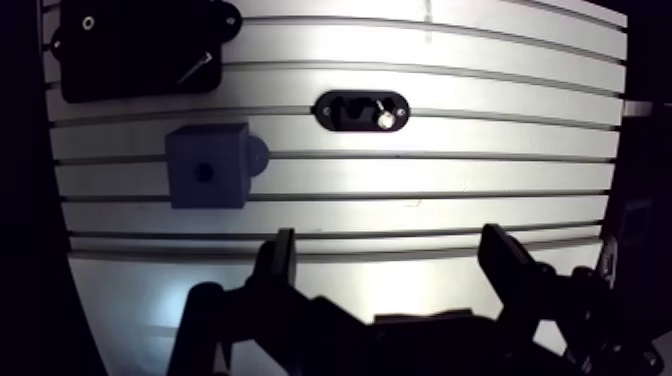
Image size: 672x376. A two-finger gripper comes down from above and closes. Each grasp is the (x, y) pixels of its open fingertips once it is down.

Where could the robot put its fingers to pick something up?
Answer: [[370, 148], [378, 70]]

